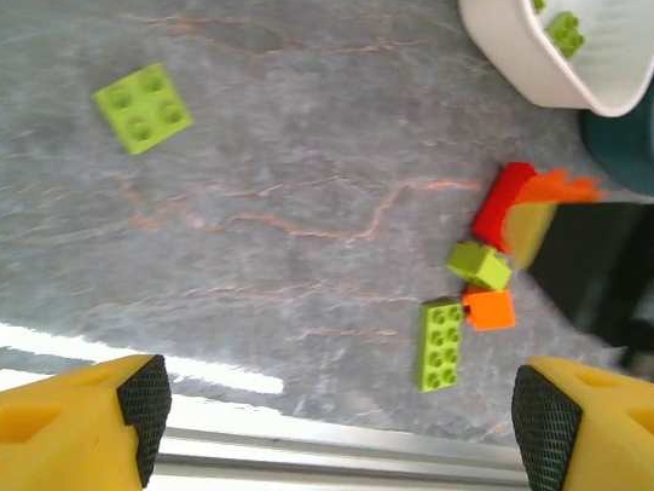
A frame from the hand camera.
- To blur out the green block at pixel (143, 107) for privacy, which half of the image should I blur, right or left?
- left
- If the green block at pixel (143, 107) were spun around to face directly away from the square green brick at pixel (476, 264), which side of the picture would it be facing, left or right?
- left
- Which fits the blank to make this true, closer to or farther from: 'the square green brick at pixel (476, 264) is ___ the camera than the green block at pixel (143, 107)'?
- farther from
- Sorting objects by depth in ascending order, with depth measured from the camera, which comes last, the square green brick at pixel (476, 264) or the green block at pixel (143, 107)?
- the square green brick
- To keep the square green brick at pixel (476, 264) in view, which half of the photo should you cover, the left or right?
- left
- If pixels are streamed from the bottom row upward, does the square green brick at pixel (476, 264) arrive before the green block at pixel (143, 107)?
- yes
